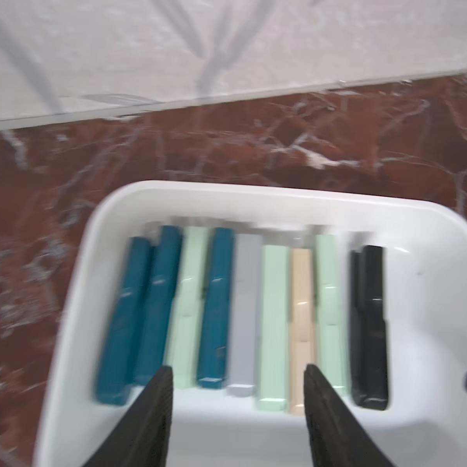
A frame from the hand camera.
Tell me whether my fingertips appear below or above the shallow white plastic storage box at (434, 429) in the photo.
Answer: above
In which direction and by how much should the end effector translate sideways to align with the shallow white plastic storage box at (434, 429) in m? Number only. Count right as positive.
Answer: 0.191
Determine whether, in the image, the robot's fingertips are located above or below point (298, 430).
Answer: above
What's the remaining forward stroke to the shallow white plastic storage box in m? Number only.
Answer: 0.082
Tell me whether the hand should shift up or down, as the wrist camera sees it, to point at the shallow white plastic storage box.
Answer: down
